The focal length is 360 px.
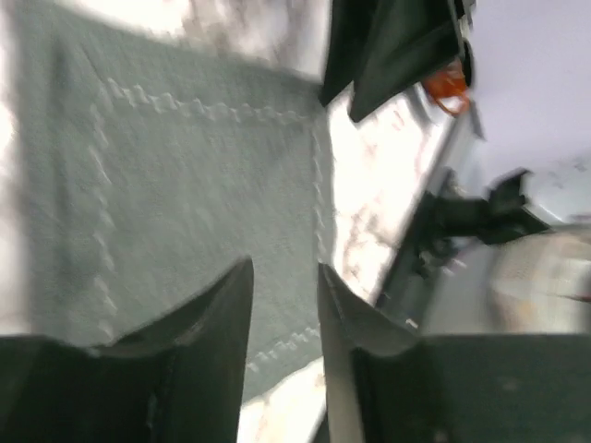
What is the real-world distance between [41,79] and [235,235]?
0.462 ft

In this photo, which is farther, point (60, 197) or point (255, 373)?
point (255, 373)

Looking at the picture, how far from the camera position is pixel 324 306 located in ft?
0.313

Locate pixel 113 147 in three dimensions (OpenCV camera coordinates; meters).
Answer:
(-0.105, -0.045, 0.204)

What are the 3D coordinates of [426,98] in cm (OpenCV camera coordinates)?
(17.7, -17.6, 49.7)

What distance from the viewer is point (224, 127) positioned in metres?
0.259

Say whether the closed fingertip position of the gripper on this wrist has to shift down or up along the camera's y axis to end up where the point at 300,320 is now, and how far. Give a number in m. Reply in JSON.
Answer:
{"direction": "down", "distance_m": 0.061}

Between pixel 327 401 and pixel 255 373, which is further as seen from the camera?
pixel 255 373

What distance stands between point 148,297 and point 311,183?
0.569 ft

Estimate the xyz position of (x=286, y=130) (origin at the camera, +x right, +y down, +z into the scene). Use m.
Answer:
(-0.009, -0.081, 0.306)

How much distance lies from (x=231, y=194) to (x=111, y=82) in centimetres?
10.0

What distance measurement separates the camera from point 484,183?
687 millimetres

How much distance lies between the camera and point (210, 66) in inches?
9.97

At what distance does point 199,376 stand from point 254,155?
0.749ft

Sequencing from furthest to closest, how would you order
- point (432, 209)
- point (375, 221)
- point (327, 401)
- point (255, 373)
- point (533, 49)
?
point (533, 49), point (432, 209), point (375, 221), point (255, 373), point (327, 401)

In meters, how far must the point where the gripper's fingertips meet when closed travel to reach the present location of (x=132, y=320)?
0.107

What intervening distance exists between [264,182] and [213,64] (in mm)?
92

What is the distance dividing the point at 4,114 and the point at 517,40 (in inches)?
28.86

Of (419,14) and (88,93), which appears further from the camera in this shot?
(419,14)

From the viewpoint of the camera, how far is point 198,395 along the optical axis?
0.210 feet

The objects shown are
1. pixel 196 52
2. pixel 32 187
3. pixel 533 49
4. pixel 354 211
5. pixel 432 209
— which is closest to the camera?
pixel 32 187

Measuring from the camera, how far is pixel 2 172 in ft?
0.552

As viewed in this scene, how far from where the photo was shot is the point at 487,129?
71.0 cm

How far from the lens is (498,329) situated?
28.51 inches

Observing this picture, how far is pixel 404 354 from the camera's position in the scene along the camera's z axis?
0.034 metres

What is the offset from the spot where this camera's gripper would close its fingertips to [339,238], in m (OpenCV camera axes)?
(0.047, -0.006, 0.207)

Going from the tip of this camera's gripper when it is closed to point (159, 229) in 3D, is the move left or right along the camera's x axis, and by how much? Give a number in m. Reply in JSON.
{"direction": "left", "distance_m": 0.077}
